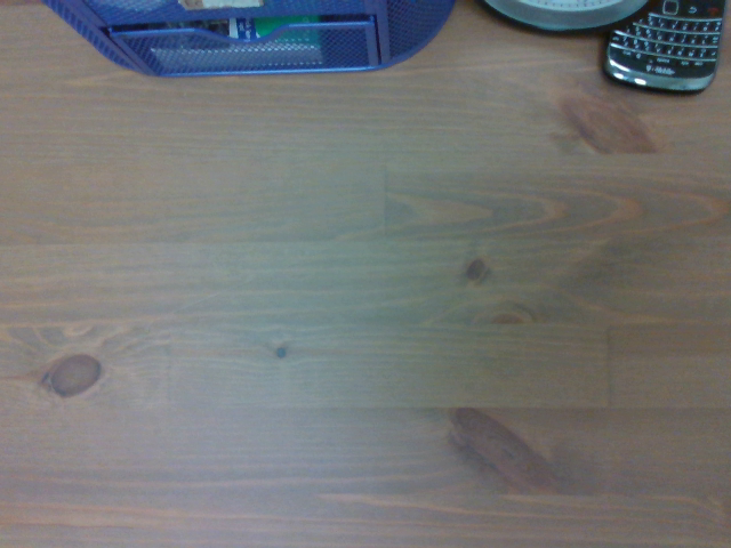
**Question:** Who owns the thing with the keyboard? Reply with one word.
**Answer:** Unknown

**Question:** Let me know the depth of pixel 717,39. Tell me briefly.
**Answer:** I'd estimate 37.9 cm.

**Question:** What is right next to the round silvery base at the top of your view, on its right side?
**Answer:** A black and silver phone

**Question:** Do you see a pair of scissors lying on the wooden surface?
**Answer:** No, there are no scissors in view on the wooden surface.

